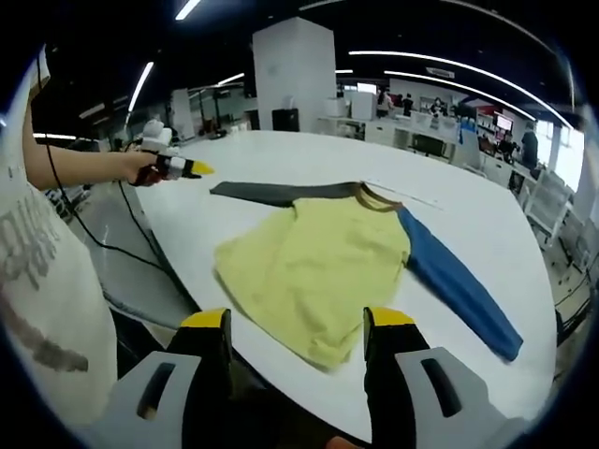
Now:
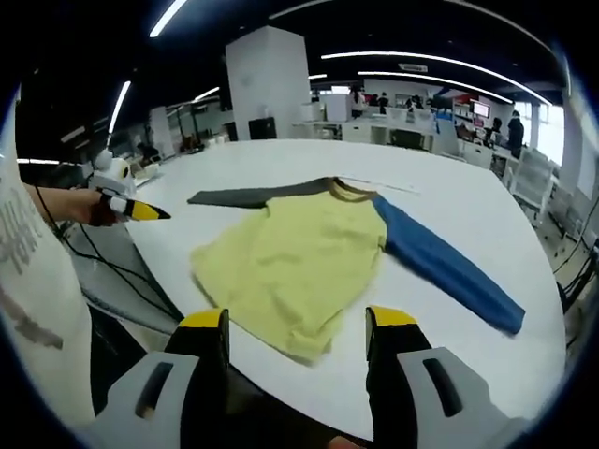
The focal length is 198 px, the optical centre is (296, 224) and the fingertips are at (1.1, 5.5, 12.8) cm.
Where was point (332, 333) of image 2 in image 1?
[352, 343]
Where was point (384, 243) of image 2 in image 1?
[406, 259]
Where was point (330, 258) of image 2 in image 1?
[355, 269]
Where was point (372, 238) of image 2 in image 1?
[395, 252]
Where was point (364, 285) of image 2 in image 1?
[386, 301]
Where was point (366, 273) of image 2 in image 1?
[388, 289]
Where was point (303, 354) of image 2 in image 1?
[324, 362]
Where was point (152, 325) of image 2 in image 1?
[167, 324]
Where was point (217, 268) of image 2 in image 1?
[241, 267]
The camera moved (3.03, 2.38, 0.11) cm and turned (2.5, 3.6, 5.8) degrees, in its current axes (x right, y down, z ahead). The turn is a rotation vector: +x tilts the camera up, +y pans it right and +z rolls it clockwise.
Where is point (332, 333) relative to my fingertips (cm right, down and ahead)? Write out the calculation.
Match in image 1: (352, 343)
Lens distortion: too large to triangulate
Depth by eye ≈ 20.1 cm
Right of the camera ≈ 4.1 cm
Down from the camera ≈ 12.6 cm
Offset = (right, down, depth) - fingertips = (4.1, 12.6, 20.1) - (1.1, 5.5, 12.8) = (3.0, 7.1, 7.3) cm
Between the fingers? no
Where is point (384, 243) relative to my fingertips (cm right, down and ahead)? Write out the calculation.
Match in image 1: (406, 259)
Lens distortion: too large to triangulate
Depth by eye ≈ 31.3 cm
Right of the camera ≈ 14.8 cm
Down from the camera ≈ 3.3 cm
Offset = (right, down, depth) - fingertips = (14.8, 3.3, 31.3) - (1.1, 5.5, 12.8) = (13.7, -2.2, 18.5) cm
Between the fingers? no
